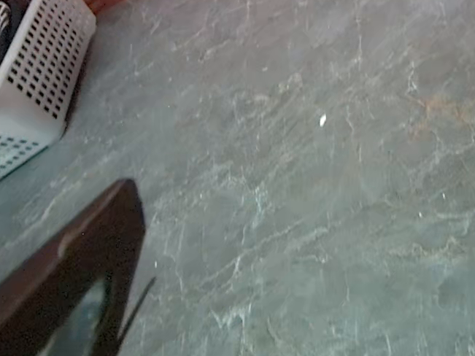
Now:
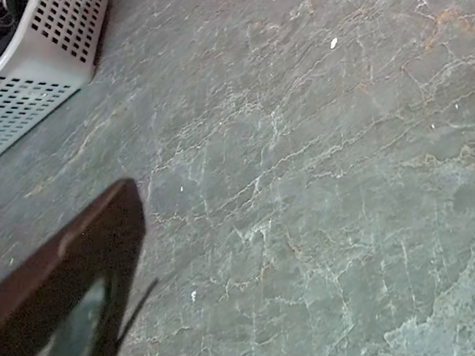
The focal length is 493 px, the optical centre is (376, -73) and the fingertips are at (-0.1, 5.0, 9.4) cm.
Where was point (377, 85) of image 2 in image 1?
[366, 168]
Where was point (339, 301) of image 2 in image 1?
out of view
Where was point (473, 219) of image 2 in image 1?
[458, 314]
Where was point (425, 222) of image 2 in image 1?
[409, 315]
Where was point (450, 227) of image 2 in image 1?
[435, 321]
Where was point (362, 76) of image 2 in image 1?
[351, 157]
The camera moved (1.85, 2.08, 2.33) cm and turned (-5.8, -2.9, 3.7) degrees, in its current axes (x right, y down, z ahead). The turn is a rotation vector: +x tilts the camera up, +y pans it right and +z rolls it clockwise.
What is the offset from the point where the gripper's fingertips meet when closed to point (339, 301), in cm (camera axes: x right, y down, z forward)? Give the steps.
Match in image 1: out of view, so can't triangulate
Depth: about 27.1 cm
Right of the camera: about -2.0 cm
Down from the camera: about 19.3 cm
From the fingertips = (right, down, depth) - fingertips = (-2.0, 19.3, 27.1) - (-0.1, 5.0, 9.4) = (-1.9, 14.3, 17.7) cm
Is that point where the fingertips would close? no
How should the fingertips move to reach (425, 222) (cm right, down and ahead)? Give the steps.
Match in image 1: (409, 315)
Lens distortion: small
With the camera's turn undone = (409, 315) rotated by (5.8, 2.9, -3.7) degrees = (453, 238)
Shift in x = 453 - 425 = 28 px
Pixels from centre = 453 - 376 = 77 px
Depth = (focal length * move right - pixels from centre * move ahead) / shift = (493 * 1.85 - 77 * 2.33) / 28 = (912.05 - 179.41) / 28 = 732.64 / 28 = 26.2 cm
Right of the camera: about 2.6 cm
Down from the camera: about 14.8 cm
From the fingertips = (right, down, depth) - fingertips = (2.6, 14.8, 26.2) - (-0.1, 5.0, 9.4) = (2.7, 9.8, 16.8) cm
Is that point where the fingertips would close? no
